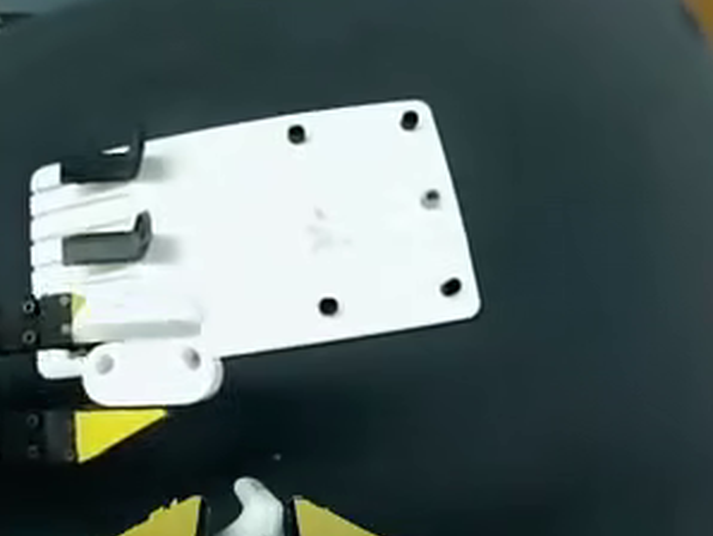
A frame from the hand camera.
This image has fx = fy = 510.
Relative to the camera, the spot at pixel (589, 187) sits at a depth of 37 cm.
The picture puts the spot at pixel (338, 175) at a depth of 34 cm.
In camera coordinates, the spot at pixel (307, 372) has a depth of 31 cm.
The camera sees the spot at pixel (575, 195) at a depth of 36 cm.
